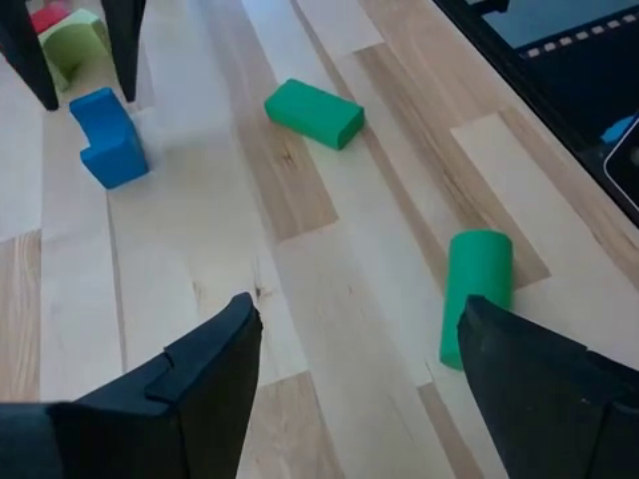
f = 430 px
- Which direction, left or right, must x grow across the image so that the green rectangular block at (324, 117) gets a larger x than the blue block at (115, 159)? Answer in JSON.
- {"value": "right"}
- To centre the blue block at (115, 159) in the photo, should the camera be panned right or left? Answer in JSON.
- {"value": "left"}
